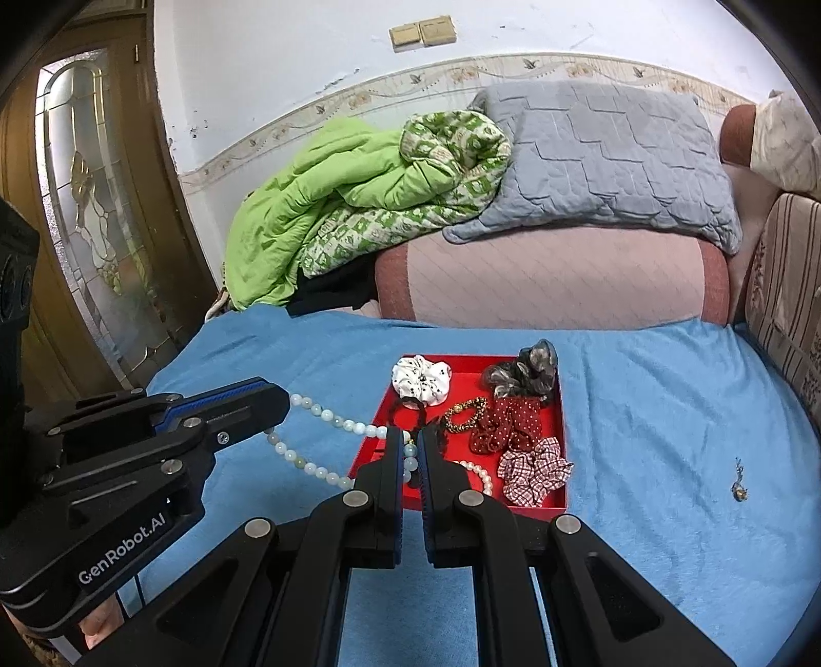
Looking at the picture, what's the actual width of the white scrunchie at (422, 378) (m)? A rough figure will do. 0.08 metres
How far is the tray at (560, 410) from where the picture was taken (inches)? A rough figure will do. 14 inches
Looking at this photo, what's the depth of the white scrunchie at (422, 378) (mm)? 439 millimetres
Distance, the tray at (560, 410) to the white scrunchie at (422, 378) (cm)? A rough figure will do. 19 centimetres
